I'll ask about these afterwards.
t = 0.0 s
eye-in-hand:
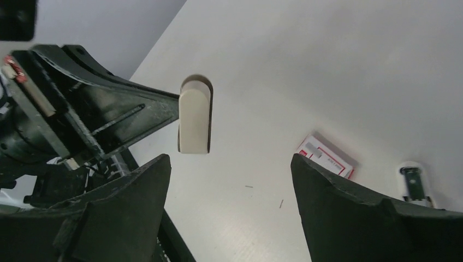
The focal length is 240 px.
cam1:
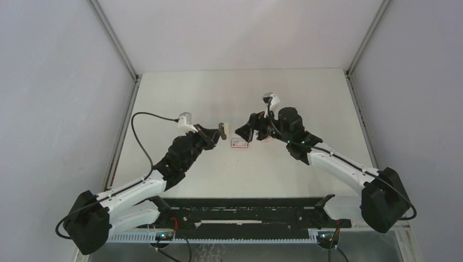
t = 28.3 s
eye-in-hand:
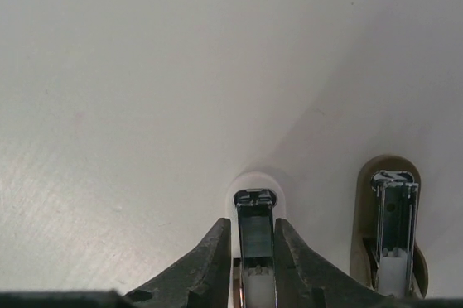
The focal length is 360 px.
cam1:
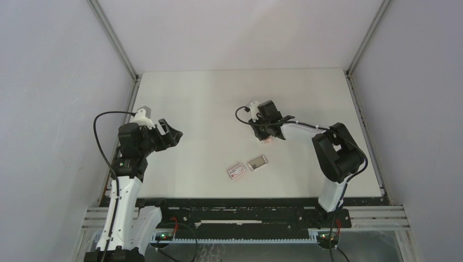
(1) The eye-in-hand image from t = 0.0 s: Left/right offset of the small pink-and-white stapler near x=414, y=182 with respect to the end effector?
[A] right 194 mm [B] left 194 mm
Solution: [A] right 194 mm
